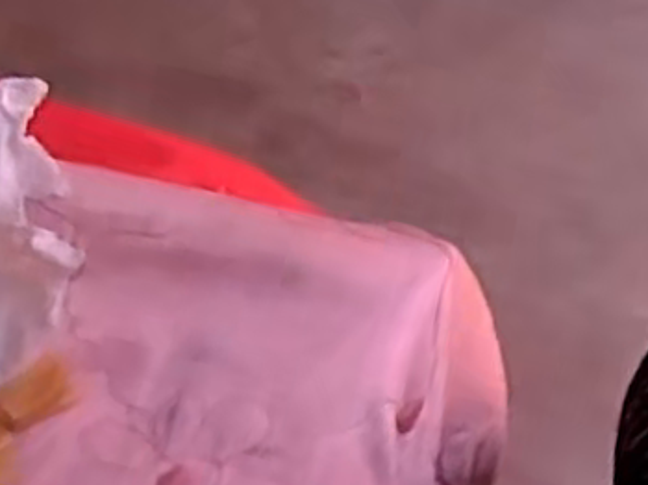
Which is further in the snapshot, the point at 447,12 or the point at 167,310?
the point at 447,12

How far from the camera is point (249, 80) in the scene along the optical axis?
3.643ft

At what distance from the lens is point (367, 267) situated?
39.0 centimetres

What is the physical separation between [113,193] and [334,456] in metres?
0.12

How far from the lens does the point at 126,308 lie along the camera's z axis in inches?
15.29

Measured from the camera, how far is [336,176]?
3.350ft

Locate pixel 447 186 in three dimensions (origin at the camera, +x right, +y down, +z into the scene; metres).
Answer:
(0.104, -0.047, 1.023)

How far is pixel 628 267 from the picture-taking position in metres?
0.97

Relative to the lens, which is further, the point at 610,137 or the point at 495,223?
the point at 610,137

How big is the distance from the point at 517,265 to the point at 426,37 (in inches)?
13.48

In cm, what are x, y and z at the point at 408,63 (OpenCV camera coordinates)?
(8.1, -17.1, 117.1)

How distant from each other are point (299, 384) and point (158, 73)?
769 millimetres

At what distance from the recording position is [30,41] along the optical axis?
1.13 meters

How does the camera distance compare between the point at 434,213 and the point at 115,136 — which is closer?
the point at 115,136

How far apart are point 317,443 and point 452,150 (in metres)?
0.73

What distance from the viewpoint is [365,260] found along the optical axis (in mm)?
392

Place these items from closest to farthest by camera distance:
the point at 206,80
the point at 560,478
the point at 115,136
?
the point at 115,136 → the point at 560,478 → the point at 206,80

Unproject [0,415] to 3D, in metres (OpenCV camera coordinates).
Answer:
(-0.096, 0.052, 0.361)

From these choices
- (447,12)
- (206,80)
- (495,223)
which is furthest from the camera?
(447,12)

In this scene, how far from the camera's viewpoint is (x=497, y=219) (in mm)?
998

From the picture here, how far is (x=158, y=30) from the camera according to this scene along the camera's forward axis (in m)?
1.17

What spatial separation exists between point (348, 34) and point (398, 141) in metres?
0.16

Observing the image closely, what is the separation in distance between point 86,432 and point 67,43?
82.6 centimetres
